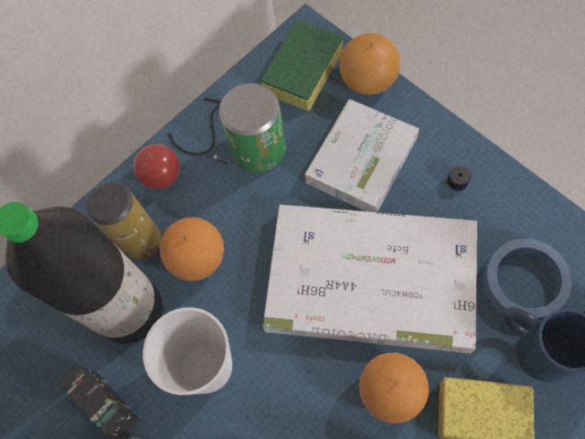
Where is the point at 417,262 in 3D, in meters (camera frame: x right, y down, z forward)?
(0.151, 0.052, 0.773)

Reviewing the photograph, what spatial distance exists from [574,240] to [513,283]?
99mm

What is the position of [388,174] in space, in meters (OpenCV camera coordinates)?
(0.123, -0.058, 0.820)

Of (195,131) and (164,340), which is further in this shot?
(195,131)

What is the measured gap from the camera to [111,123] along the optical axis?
967mm

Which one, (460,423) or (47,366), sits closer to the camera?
(460,423)

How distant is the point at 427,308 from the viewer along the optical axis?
75.1 cm

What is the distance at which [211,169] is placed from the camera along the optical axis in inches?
34.34

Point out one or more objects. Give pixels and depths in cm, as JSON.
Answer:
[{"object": "cup", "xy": [187, 352], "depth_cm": 77.8}, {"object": "can", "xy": [253, 127], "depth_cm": 76.6}, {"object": "box", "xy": [99, 401], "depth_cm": 69.7}, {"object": "bottle", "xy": [79, 272], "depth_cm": 57.4}]

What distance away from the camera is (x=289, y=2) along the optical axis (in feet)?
6.783

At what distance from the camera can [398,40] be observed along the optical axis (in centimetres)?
198.4

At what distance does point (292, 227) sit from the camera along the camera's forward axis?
0.800m

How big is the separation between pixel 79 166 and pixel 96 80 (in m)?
0.160

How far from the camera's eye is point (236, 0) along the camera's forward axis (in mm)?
995

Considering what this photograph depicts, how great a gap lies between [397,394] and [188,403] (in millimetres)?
251

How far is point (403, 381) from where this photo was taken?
68.4 centimetres

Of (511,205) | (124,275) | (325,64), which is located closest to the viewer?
(124,275)

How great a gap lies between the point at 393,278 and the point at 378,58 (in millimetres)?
289
